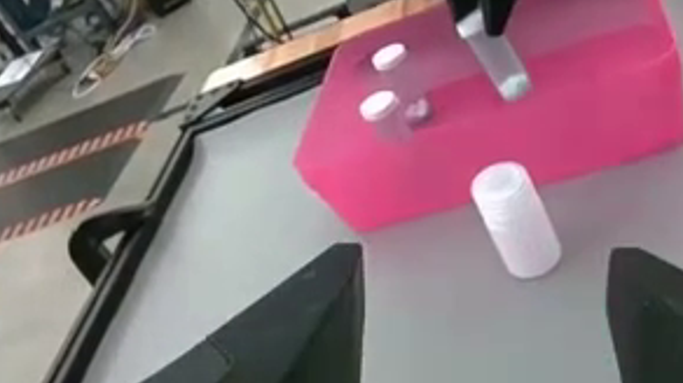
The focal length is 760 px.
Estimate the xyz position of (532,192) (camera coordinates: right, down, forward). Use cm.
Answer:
(10.0, 0.1, 39.1)

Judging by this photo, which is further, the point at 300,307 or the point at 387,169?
the point at 387,169

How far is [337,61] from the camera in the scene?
60.1cm

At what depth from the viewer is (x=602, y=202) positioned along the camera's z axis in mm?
432

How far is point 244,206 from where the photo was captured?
2.058 ft

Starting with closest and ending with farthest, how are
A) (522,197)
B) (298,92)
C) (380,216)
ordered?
(522,197), (380,216), (298,92)

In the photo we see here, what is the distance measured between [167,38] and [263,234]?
12.185ft

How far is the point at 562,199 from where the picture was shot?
1.472 ft

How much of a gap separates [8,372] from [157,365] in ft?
6.53

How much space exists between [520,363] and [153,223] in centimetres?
38.9

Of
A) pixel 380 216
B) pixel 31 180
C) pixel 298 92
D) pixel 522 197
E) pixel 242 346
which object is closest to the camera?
pixel 242 346

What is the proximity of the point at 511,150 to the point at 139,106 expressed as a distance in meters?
3.21

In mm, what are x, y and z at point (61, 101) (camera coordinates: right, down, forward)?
(-1444, -475, 4090)

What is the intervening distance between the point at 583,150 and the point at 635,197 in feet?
0.14

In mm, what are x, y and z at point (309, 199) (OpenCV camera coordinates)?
(-23, 6, 586)

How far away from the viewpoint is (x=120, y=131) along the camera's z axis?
333.1 centimetres

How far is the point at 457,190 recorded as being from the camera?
19.05 inches

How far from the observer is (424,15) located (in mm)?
602

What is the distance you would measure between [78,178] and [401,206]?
9.420 feet

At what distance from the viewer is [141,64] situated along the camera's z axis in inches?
154.50

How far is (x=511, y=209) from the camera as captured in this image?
38.9 centimetres

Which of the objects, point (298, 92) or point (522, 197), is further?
point (298, 92)

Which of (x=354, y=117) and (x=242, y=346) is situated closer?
(x=242, y=346)
